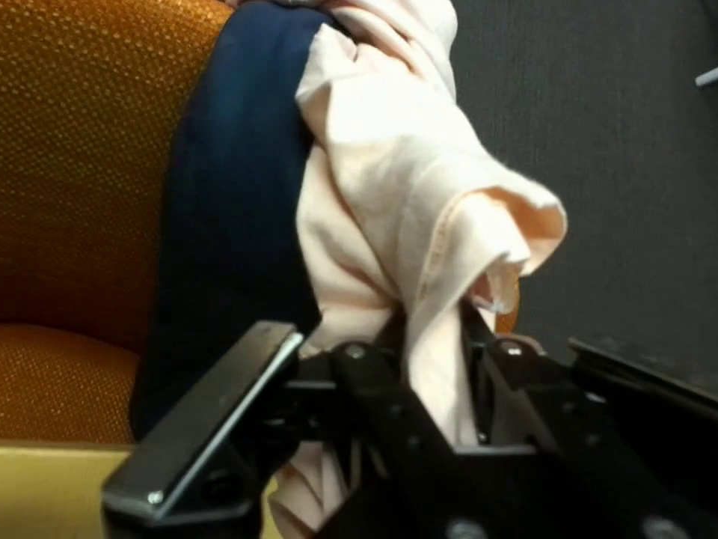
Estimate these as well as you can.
Question: I'm trying to tell which is farther from the camera, the spot at pixel (75,254) or the spot at pixel (470,406).
Answer: spot at pixel (75,254)

